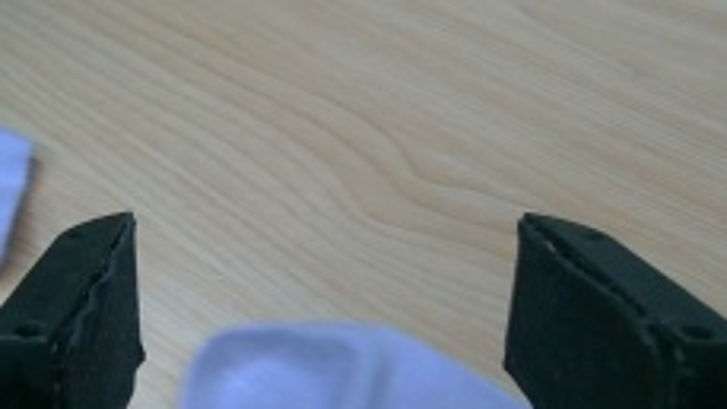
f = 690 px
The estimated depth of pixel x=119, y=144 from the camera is 248 millimetres.
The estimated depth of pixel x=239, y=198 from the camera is 233 millimetres.
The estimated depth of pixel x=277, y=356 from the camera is 188 millimetres.
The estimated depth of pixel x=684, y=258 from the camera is 224 millimetres.
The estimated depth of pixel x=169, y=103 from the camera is 263 millimetres.
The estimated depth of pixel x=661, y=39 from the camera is 296 millimetres.
